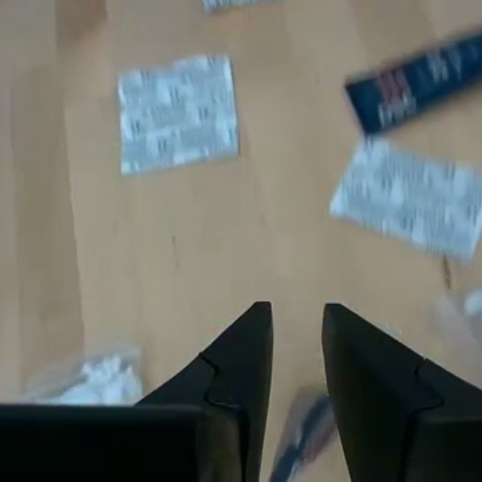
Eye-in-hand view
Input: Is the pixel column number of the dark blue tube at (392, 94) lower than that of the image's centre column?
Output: no
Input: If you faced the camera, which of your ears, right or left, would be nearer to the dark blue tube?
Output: left
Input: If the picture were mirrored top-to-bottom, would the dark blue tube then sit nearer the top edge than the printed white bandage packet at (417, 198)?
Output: no
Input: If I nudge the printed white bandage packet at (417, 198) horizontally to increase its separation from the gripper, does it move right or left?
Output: right
